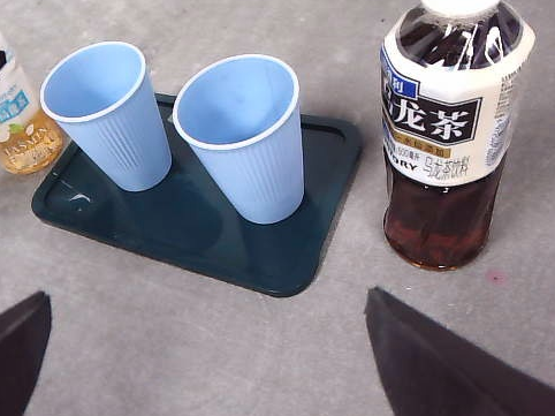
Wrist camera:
Q: How much farther forward along the gripper's pointing direction is the blue cup located at (98, 96) than the fingertips?
A: ~317 millimeters.
Q: fingertip offset to the bottle located at (454, 55) in gripper frame?
A: 100 millimeters to the right, 43 millimeters up, 113 millimeters forward.
Q: In order to align with the blue cup located at (98, 96), should the arm translate left or right?
A: Left.
